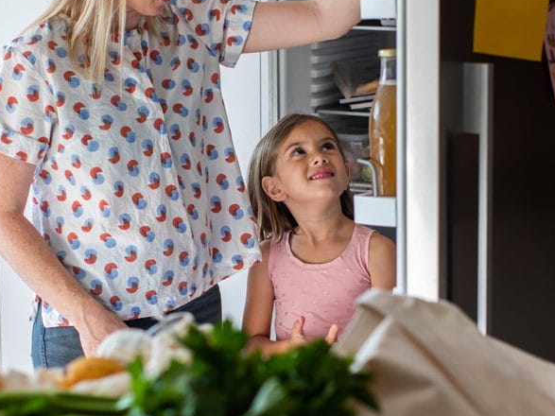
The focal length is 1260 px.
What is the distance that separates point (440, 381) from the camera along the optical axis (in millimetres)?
1057

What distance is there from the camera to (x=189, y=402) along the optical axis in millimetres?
880

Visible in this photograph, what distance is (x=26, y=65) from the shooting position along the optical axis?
6.73 feet

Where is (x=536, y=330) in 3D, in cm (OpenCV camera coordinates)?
(41, 19, 200)

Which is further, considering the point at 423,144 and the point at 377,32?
the point at 377,32

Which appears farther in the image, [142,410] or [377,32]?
[377,32]

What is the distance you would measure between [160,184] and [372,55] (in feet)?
3.26

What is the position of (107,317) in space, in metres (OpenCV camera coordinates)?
(-0.28, 0.18, 2.09)

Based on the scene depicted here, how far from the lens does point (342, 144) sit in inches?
109

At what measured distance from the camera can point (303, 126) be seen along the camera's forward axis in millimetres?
2467

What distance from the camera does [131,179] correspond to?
84.3 inches

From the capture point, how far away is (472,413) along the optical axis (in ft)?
3.44

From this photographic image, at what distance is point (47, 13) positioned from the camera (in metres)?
2.13

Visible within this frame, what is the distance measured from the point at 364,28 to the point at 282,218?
18.2 inches

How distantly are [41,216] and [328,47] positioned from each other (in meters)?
0.97

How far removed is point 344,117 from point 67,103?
3.26ft

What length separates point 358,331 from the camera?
1.12 m

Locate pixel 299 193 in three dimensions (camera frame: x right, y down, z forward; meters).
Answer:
(0.04, -0.03, 2.42)

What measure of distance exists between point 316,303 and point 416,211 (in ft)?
2.16

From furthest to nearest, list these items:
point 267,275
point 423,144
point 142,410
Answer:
point 267,275, point 423,144, point 142,410

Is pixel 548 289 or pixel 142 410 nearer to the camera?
pixel 142 410

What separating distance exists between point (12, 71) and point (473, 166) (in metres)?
0.77

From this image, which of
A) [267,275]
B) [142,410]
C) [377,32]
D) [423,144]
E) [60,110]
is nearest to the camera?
[142,410]
